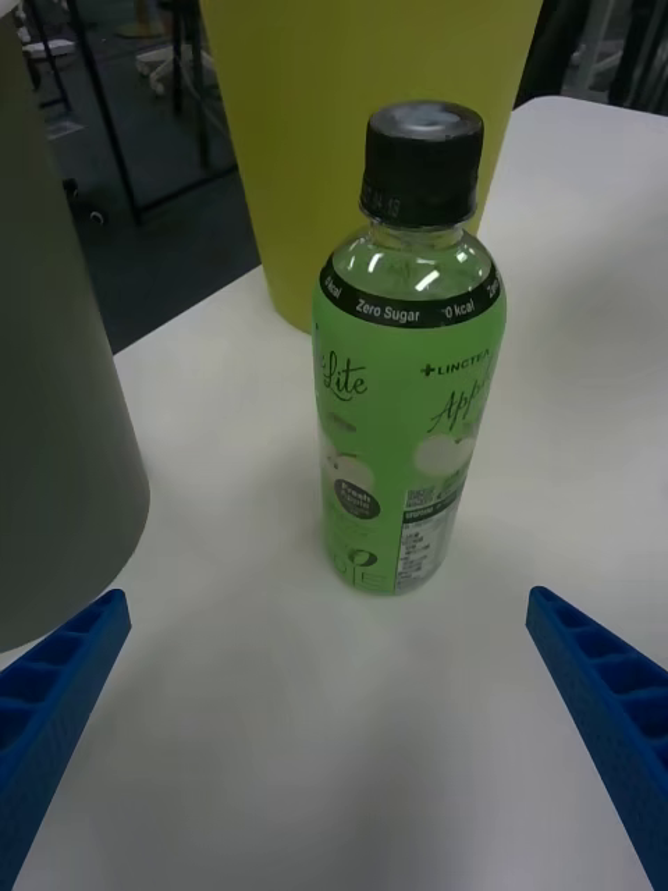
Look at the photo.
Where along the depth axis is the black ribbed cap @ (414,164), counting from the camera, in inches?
5.2 inches
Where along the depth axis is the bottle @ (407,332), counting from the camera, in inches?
6.0 inches
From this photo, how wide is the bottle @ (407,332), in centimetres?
5.8 centimetres
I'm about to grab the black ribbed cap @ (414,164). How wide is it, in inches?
1.1 inches
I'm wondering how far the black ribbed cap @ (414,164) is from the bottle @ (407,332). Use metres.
0.042 metres
